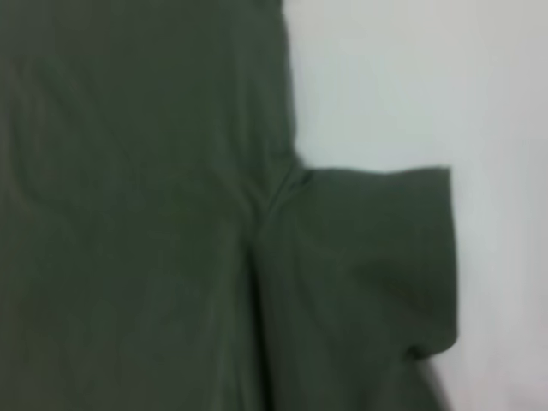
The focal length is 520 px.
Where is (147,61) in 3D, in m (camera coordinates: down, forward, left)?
(-0.114, 0.409, 0.103)

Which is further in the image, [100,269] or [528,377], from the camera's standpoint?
[100,269]

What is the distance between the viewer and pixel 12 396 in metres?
0.352

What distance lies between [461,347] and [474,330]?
0.010 meters

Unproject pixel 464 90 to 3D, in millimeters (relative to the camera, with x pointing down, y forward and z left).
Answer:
(-67, 299, -106)

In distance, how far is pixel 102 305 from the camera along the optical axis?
344 mm

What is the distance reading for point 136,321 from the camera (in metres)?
0.329

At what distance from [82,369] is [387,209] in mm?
216

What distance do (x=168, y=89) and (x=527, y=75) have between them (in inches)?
9.55

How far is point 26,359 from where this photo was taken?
0.356 meters

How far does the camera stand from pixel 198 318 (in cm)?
31.1

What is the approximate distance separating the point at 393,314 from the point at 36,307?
247mm

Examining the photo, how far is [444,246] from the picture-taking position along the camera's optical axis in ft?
0.896

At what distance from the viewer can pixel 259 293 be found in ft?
1.004

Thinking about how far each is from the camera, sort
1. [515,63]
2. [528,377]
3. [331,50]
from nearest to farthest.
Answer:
[528,377]
[515,63]
[331,50]

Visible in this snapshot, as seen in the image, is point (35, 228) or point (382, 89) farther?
point (35, 228)

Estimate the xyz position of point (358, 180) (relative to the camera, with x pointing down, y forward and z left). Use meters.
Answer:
(-0.016, 0.307, -0.047)

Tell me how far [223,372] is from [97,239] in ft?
0.459

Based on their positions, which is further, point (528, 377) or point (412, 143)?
point (412, 143)

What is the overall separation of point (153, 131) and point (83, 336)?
5.93 inches

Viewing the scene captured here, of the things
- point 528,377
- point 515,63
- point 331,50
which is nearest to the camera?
point 528,377

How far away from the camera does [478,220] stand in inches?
10.76

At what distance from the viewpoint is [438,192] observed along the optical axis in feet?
0.931
